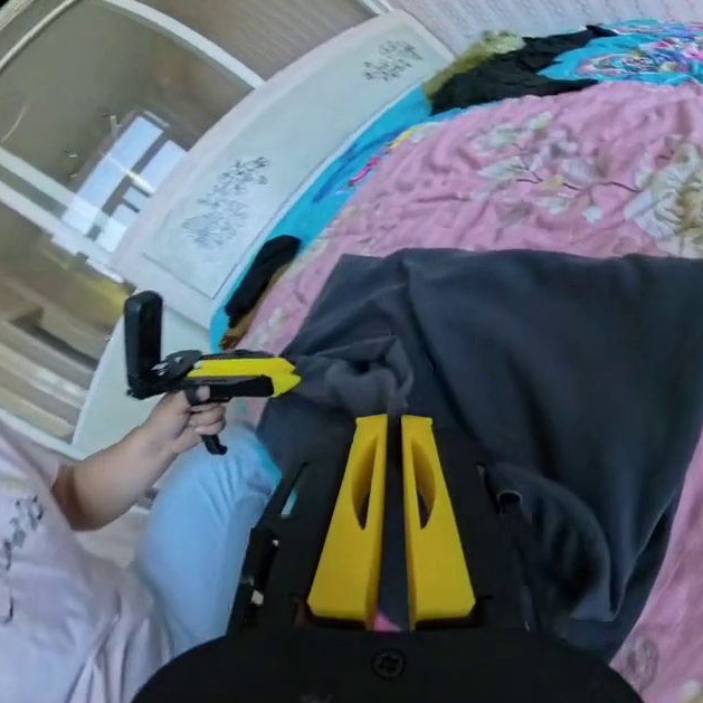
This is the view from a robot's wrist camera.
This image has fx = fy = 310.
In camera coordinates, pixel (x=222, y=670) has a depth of 0.03 m.
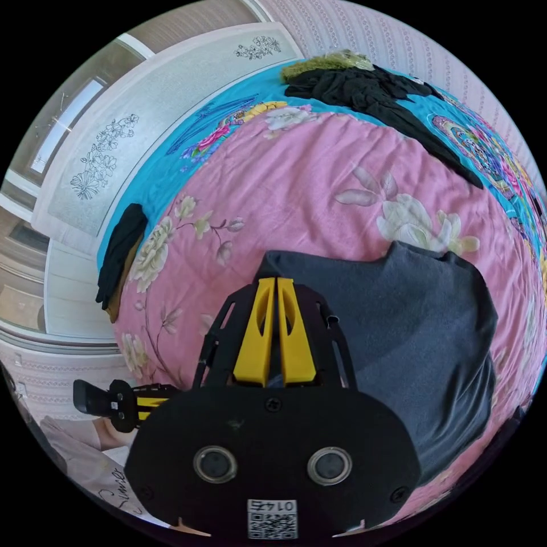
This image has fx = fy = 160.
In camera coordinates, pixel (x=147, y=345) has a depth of 0.25 m.
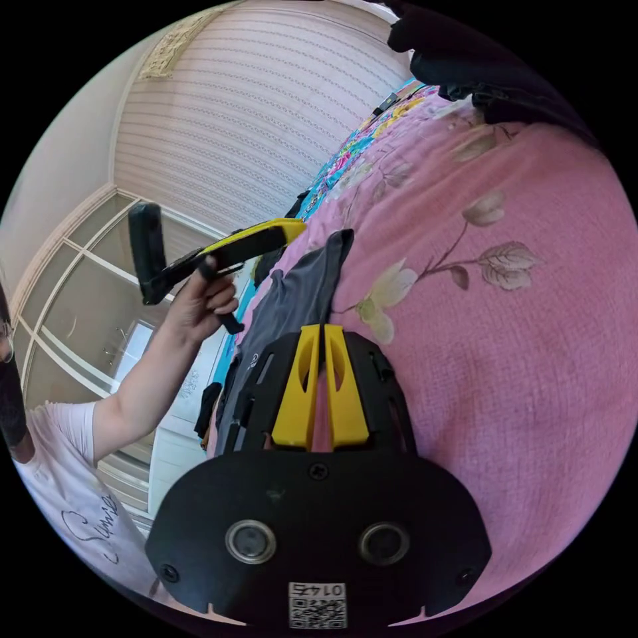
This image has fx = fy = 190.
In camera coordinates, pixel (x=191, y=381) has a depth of 1.16 m.
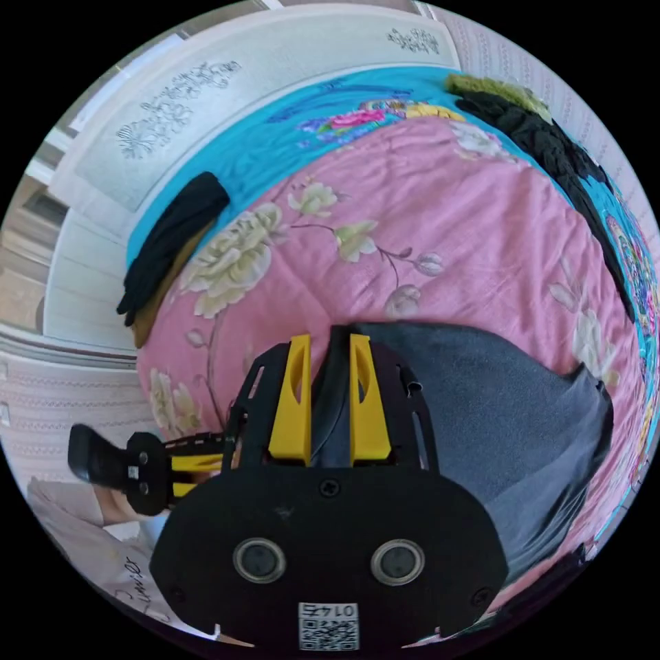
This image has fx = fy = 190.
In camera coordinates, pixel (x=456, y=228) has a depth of 0.16 m.
